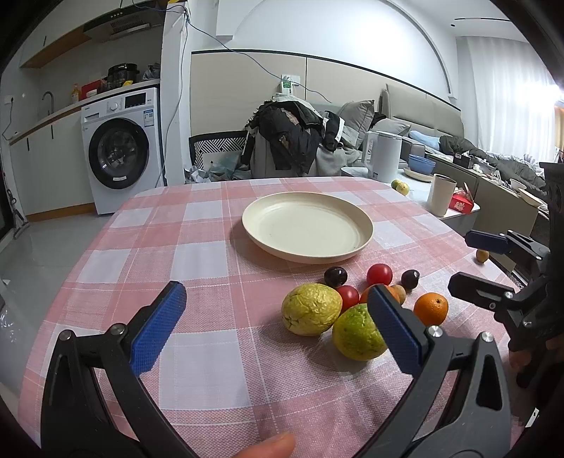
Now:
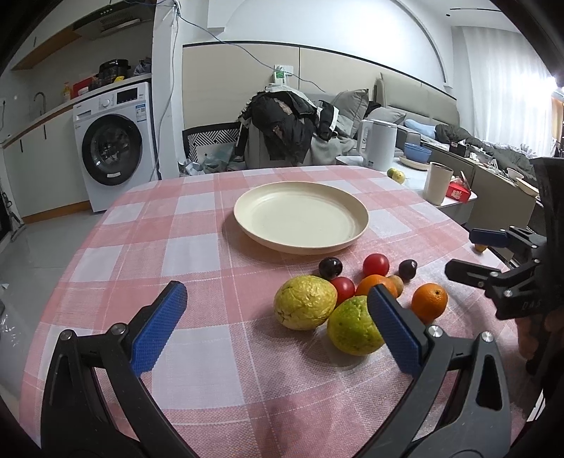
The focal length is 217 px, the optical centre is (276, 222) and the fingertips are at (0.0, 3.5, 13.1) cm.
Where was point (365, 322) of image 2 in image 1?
[369, 328]
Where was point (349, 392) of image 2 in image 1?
[352, 395]
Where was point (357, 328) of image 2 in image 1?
[361, 334]
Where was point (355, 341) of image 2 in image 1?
[359, 346]
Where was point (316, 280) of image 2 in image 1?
[322, 288]
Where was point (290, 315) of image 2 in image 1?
[297, 321]
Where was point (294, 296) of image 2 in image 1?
[301, 303]
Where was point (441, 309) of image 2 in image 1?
[442, 318]
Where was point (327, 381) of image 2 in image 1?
[331, 385]
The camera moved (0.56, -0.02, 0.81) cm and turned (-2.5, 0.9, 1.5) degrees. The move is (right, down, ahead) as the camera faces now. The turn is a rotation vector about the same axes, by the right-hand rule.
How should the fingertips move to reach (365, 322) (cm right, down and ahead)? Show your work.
In image 1: (369, 328)
Lens distortion: too large to triangulate
Depth by eye ≈ 13.4 cm
Right of the camera ≈ 6.4 cm
Down from the camera ≈ 7.2 cm
Offset = (right, down, depth) - fingertips = (6.4, 7.2, 13.4) - (0.0, 3.5, 13.1) = (6.4, 3.7, 0.3) cm
Between the fingers? no
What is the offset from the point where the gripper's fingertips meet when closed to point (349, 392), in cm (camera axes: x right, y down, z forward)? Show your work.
In image 1: (352, 395)
Lens distortion: too large to triangulate
Depth by eye ≈ 12.3 cm
Right of the camera ≈ 5.7 cm
Down from the camera ≈ 13.3 cm
Offset = (right, down, depth) - fingertips = (5.7, 13.3, 12.3) - (0.0, 3.5, 13.1) = (5.7, 9.8, -0.8) cm
Between the fingers? no
